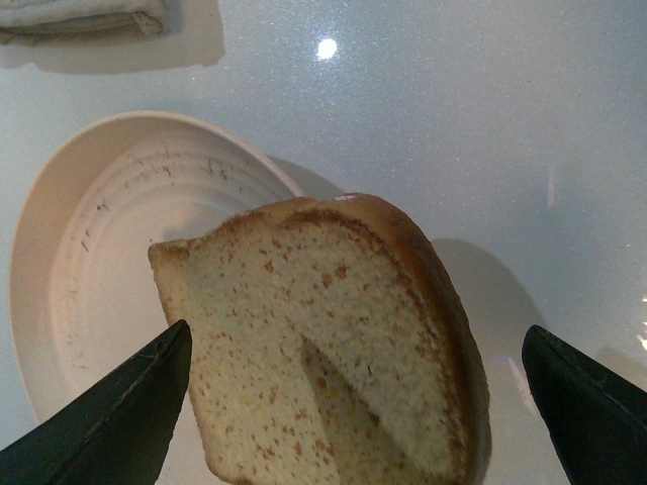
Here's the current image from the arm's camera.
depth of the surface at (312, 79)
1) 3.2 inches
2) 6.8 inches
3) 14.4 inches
2
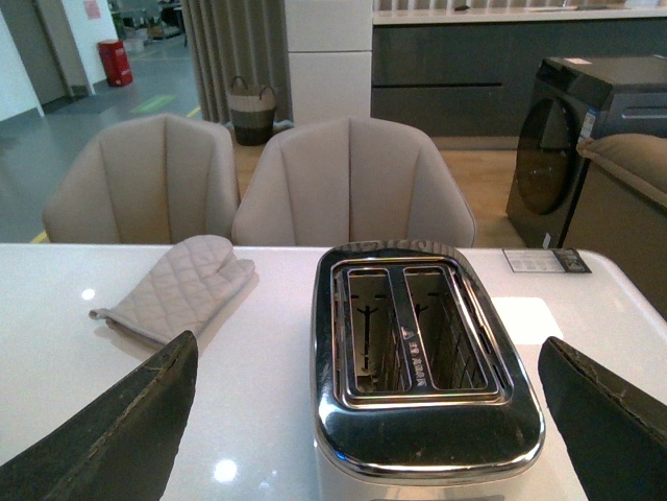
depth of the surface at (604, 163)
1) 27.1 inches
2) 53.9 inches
2
